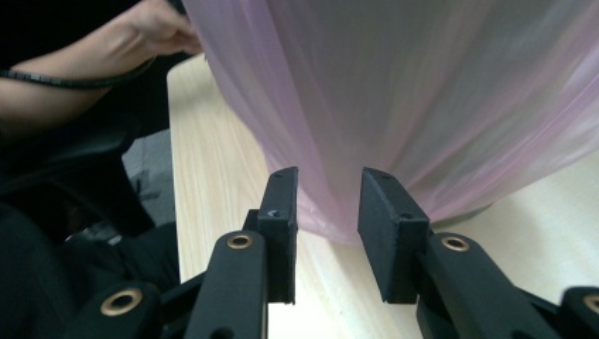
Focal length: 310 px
the spot at pixel (319, 239) distance to camera (metres):
0.238
farther-by the spot at pixel (206, 181) vs the spot at pixel (312, 314) (metres):
0.113
the spot at pixel (112, 236) depth estimate (metres):
1.179
the spot at pixel (165, 157) depth (from camera) (metres):
1.613
estimated 3D distance, the spot at pixel (69, 269) to the spot at pixel (319, 239) (metres):
0.263
depth reading for the spot at pixel (219, 181) (metres):
0.310
the spot at pixel (69, 269) depth (from camera) (metres):
0.309
